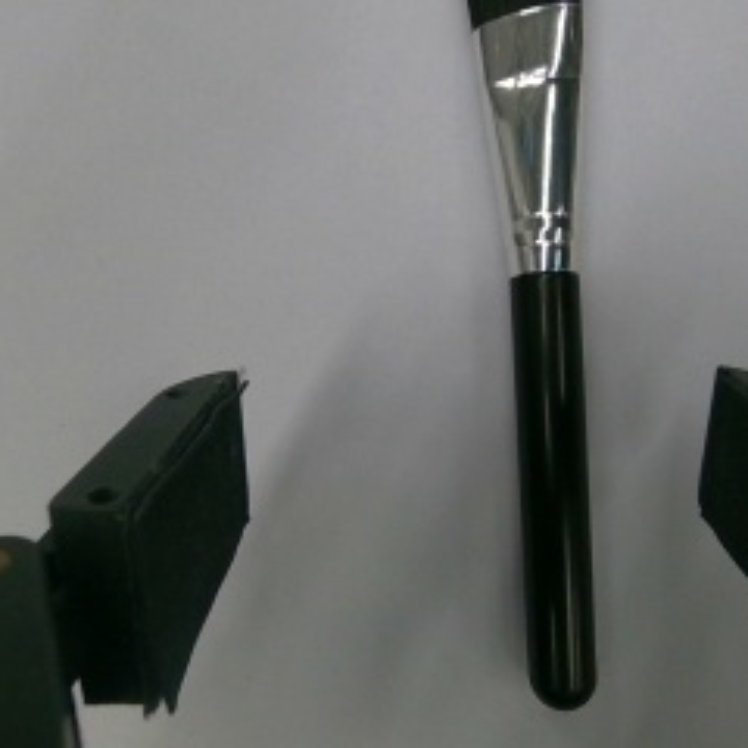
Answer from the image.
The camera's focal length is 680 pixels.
The overall length of the black handle @ x=543, y=291 works out to 74 millimetres.
The width of the black handle @ x=543, y=291 is 11 millimetres.
